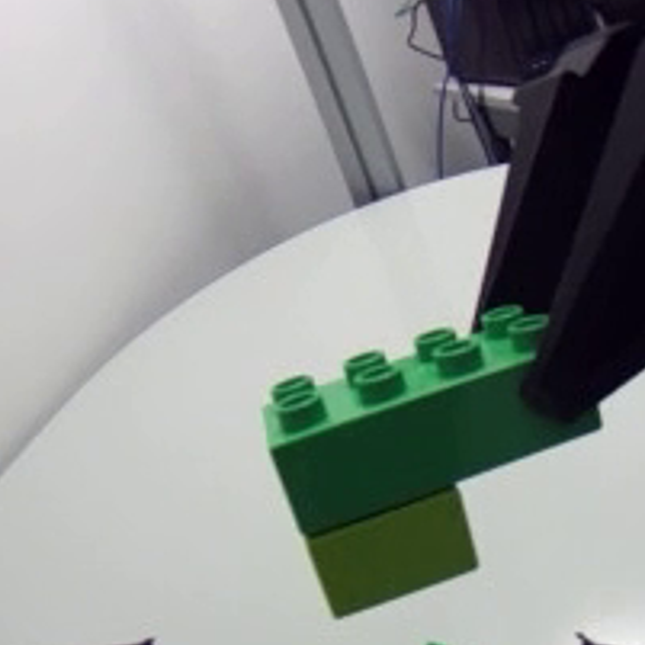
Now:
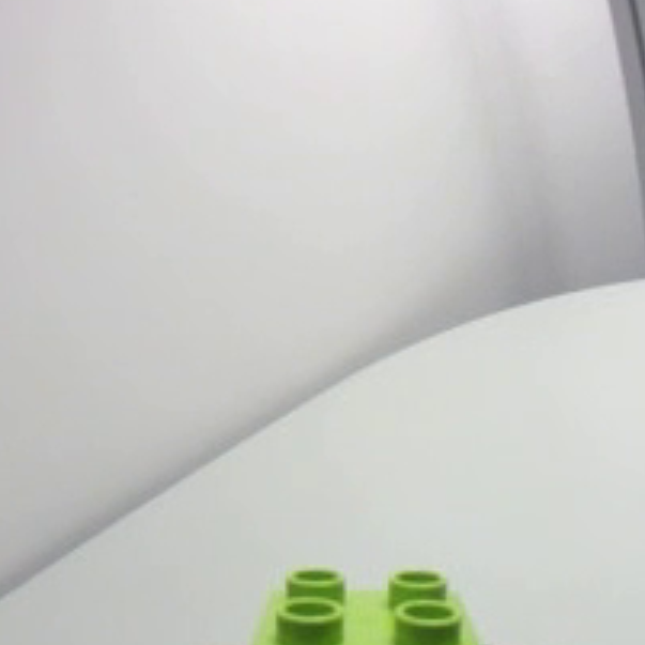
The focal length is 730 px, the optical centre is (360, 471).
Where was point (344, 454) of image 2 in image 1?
[79, 470]
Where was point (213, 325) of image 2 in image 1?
out of view
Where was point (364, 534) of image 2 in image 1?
[103, 547]
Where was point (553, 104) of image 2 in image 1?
[231, 62]
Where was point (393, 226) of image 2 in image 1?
[87, 230]
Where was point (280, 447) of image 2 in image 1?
[24, 480]
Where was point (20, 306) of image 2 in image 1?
out of view
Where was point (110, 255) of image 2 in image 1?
out of view
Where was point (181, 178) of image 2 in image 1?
out of view
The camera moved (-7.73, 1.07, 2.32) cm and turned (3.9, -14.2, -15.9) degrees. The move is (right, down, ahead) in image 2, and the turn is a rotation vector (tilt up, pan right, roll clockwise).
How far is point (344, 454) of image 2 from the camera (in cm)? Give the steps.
In image 1: (79, 470)
Lens distortion: too large to triangulate
Depth by eye ≈ 64.8 cm
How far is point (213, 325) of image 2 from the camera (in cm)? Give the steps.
In image 1: out of view, so can't triangulate
Depth by eye ≈ 70.4 cm
